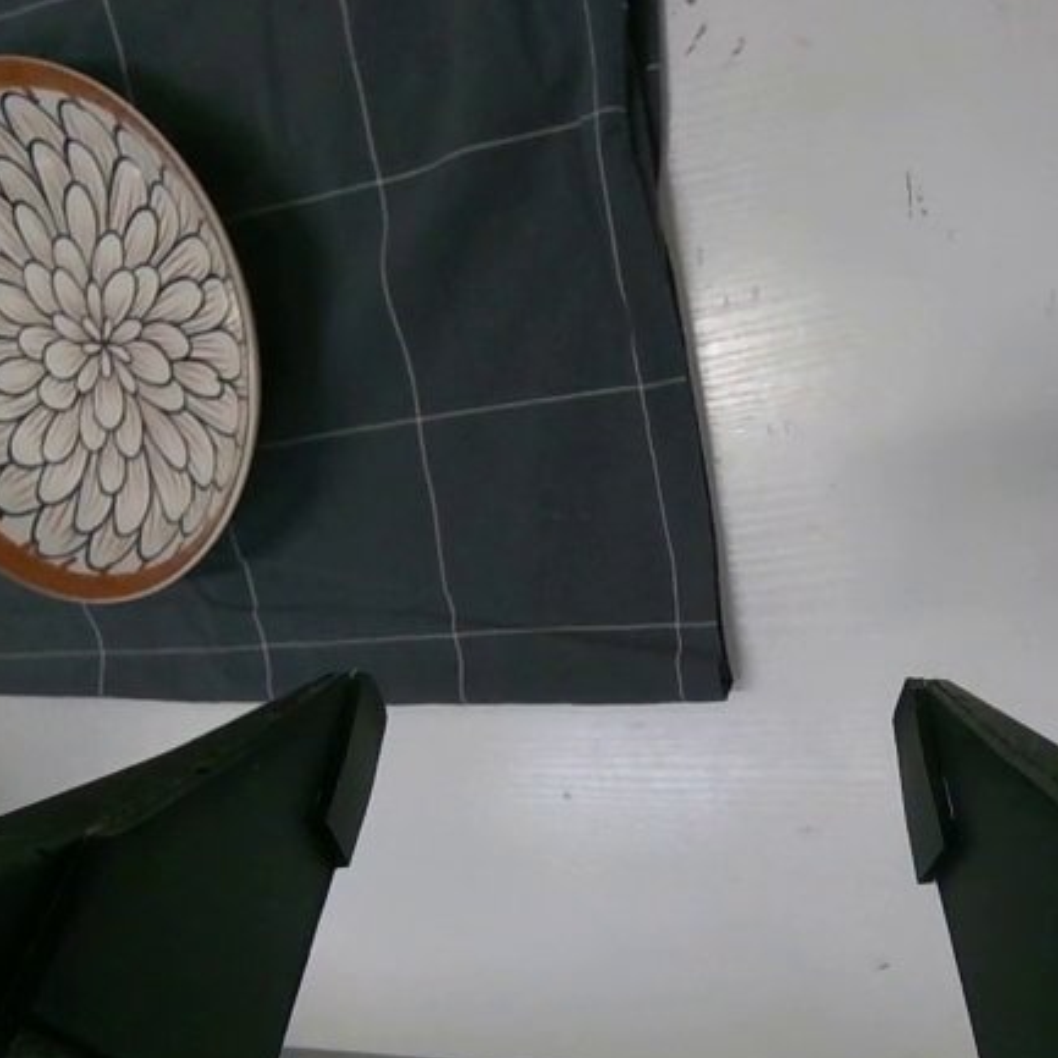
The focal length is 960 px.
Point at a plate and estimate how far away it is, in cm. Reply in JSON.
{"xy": [67, 362], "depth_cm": 40.5}
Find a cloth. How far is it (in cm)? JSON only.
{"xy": [472, 521], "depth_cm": 37.2}
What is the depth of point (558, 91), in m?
0.314
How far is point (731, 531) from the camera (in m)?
0.344
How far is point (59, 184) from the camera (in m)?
0.379
